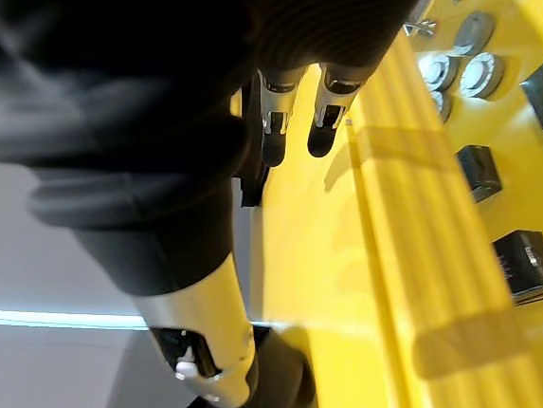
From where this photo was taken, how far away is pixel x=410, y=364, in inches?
The z-distance from the camera to pixel x=410, y=364 is 4.2 in.
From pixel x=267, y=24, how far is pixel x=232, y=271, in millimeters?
From pixel x=267, y=24 to pixel x=232, y=271 it is 68 mm.
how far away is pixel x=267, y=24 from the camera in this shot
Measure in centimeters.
The distance between the lens and pixel x=267, y=24 is 7.1 cm.
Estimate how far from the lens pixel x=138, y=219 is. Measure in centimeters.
Pixel x=138, y=219 is at a depth of 6.1 cm.
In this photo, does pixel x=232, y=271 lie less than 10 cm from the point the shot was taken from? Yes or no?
yes
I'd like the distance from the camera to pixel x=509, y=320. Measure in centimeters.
The camera is separated from pixel x=509, y=320 by 13.8 cm.
